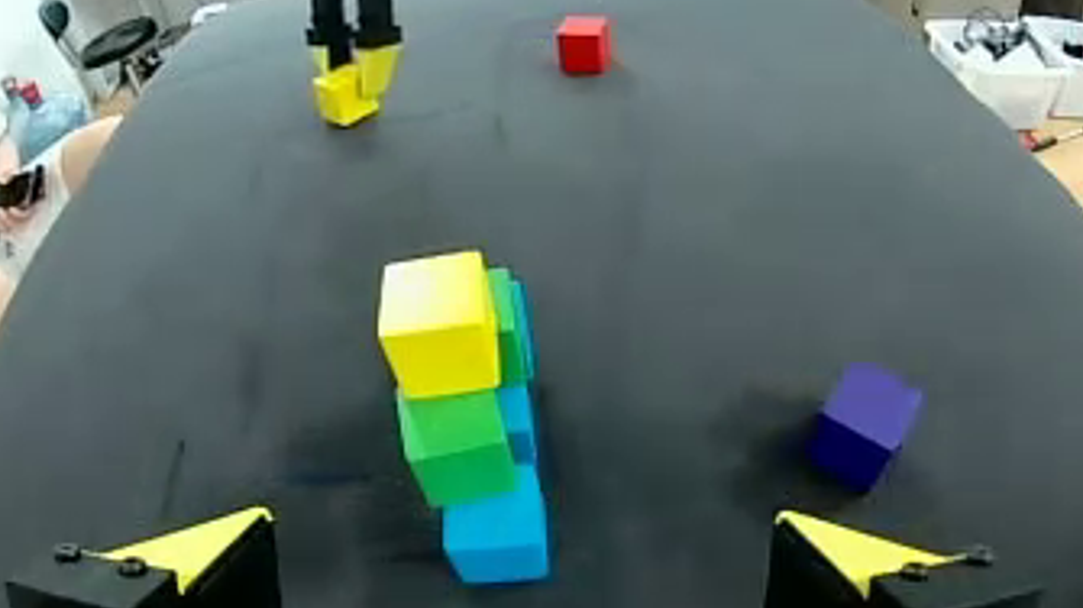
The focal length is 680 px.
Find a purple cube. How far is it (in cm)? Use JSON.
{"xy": [864, 422], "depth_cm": 21.0}
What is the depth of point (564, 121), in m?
0.423
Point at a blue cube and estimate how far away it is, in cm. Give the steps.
Pixel: (493, 535)
Opposite edges: (443, 533), (546, 521)
Span in the image = √((546 - 443)² + (533 - 521)²) = 104 px
Real span ≈ 3.3 cm
Depth = focal length × real span / span in the image = 680 × 3.3 / 104 = 21.6 cm
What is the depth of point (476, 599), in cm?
21.6
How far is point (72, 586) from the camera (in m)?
0.064
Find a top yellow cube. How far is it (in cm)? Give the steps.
Pixel: (434, 299)
Opposite edges: (426, 261), (448, 395)
Span in the image = √((448 - 426)² + (395 - 261)²) = 136 px
Real span ≈ 4.1 cm
Depth = focal length × real span / span in the image = 680 × 4.1 / 136 = 20.5 cm
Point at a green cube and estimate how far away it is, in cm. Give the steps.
Pixel: (457, 444)
Opposite edges: (404, 454), (505, 434)
Span in the image = √((505 - 404)² + (454 - 434)²) = 103 px
Real span ≈ 3.1 cm
Depth = focal length × real span / span in the image = 680 × 3.1 / 103 = 20.5 cm
